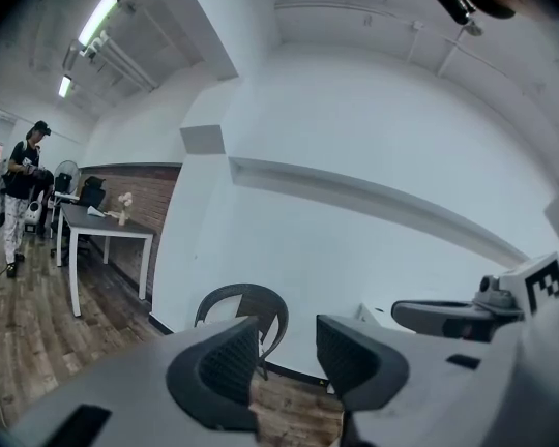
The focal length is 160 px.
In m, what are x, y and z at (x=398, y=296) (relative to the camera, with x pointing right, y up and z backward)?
(0.784, -0.473, -0.808)

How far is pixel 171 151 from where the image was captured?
1.274 meters

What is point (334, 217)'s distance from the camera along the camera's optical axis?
0.980 meters

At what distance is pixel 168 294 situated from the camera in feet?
3.206

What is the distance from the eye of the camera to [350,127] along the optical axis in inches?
34.97

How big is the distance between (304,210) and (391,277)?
0.735 metres

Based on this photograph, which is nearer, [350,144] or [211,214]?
[350,144]

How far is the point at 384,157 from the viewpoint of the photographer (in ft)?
2.674

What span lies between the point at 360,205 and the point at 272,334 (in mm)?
1063

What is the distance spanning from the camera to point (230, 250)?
1102 millimetres

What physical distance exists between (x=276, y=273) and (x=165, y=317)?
0.988 metres

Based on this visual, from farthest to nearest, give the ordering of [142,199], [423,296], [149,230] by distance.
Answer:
[142,199]
[149,230]
[423,296]

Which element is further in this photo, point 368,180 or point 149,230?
point 149,230

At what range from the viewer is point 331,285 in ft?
3.015

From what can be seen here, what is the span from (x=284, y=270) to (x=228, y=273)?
1.376 feet

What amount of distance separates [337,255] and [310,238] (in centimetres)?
21.0

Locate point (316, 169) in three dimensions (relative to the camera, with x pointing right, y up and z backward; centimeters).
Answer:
(21.7, 32.8, -89.9)

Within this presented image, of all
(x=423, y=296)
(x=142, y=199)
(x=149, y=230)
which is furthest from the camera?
(x=142, y=199)

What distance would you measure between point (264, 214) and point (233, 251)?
35.2 centimetres

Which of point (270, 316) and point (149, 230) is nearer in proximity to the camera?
point (270, 316)

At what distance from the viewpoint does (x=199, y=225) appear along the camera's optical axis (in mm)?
985

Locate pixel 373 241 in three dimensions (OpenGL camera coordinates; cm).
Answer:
(60.3, -11.0, -90.5)

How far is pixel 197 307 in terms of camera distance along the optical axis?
1.004 meters
